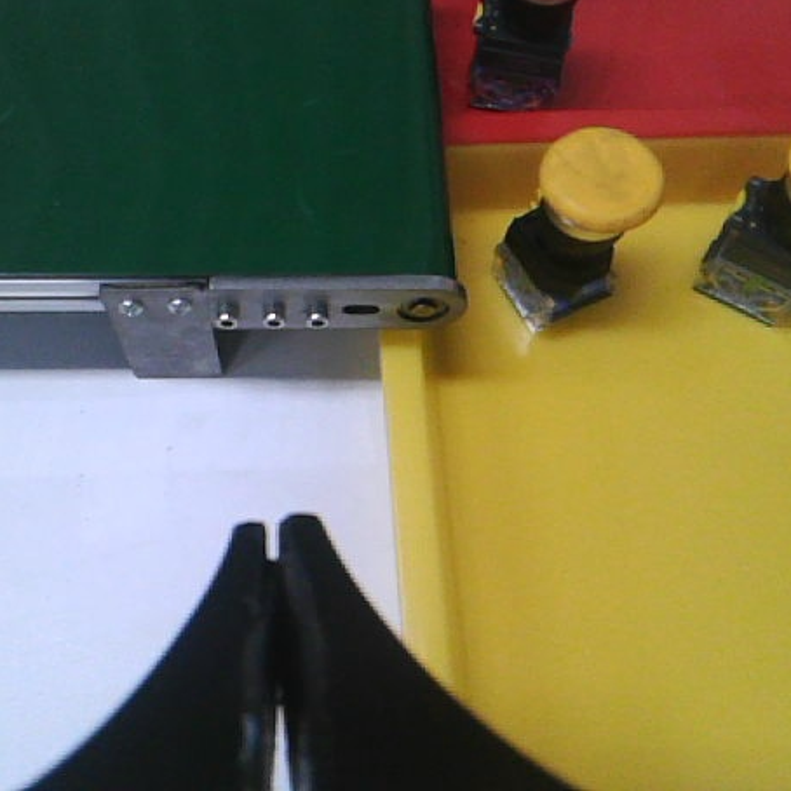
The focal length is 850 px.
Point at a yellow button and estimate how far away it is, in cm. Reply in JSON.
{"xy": [598, 173], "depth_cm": 27.1}
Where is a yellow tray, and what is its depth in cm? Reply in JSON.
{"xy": [614, 476], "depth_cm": 30.8}
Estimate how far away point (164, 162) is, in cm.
29.0
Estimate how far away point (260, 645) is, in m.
0.083
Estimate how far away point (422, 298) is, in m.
0.270
